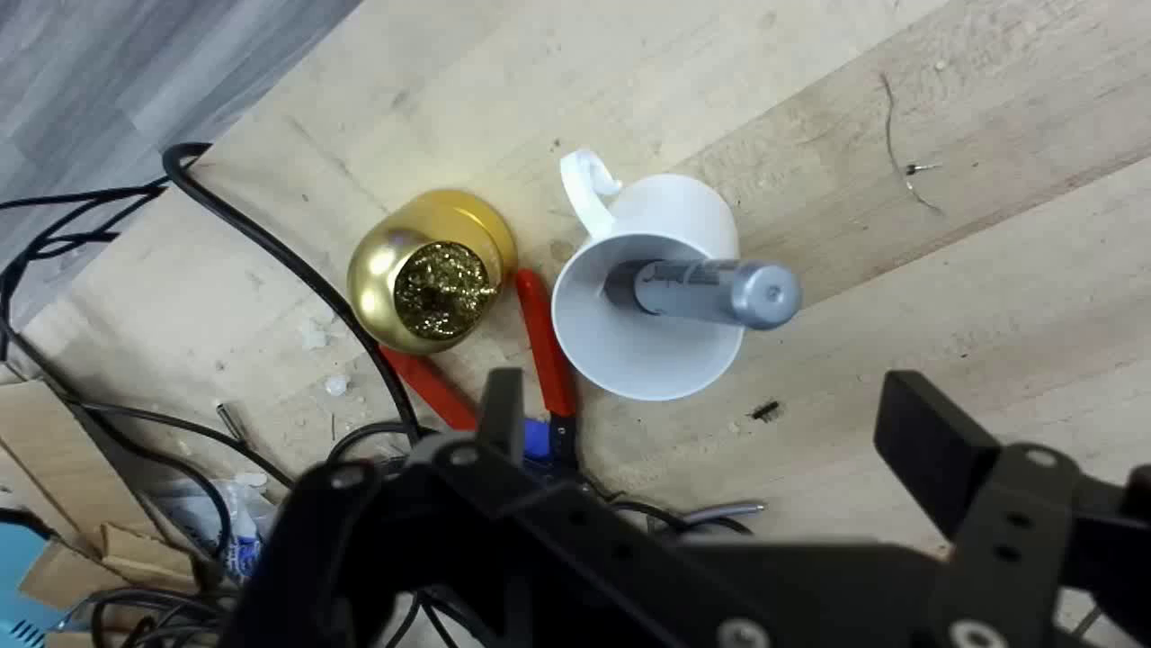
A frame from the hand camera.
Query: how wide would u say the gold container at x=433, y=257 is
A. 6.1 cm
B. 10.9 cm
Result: A
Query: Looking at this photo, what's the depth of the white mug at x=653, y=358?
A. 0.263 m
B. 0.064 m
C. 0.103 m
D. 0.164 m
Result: A
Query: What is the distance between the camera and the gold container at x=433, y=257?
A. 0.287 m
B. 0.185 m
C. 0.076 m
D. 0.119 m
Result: A
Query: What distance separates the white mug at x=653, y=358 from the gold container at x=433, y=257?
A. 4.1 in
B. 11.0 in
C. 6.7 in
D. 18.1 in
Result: A
